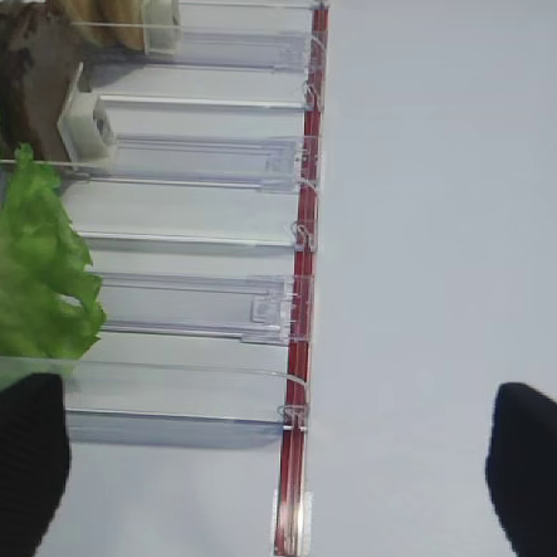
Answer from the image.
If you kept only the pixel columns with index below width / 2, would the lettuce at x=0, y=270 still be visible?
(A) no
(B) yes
(B)
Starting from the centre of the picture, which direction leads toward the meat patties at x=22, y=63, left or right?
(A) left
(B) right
(A)
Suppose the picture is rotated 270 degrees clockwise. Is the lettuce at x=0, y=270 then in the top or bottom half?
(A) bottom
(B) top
(A)
